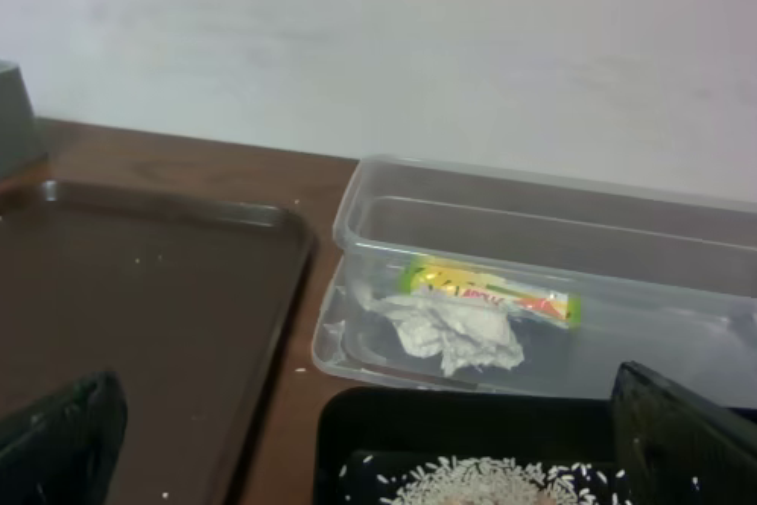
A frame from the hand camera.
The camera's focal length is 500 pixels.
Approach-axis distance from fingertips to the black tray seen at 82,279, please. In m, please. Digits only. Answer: 0.255
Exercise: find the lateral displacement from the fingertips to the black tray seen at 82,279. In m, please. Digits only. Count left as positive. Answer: +0.214
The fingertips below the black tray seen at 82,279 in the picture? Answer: yes
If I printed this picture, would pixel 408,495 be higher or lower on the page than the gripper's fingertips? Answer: lower
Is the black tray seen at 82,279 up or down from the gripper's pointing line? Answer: down
